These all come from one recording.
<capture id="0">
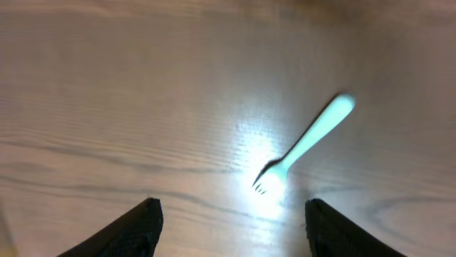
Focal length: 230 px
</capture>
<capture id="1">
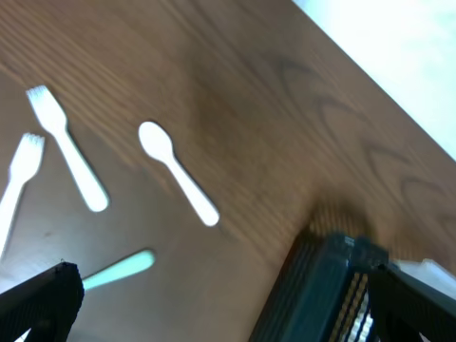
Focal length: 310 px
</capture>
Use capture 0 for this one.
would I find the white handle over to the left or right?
right
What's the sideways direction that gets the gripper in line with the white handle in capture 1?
left
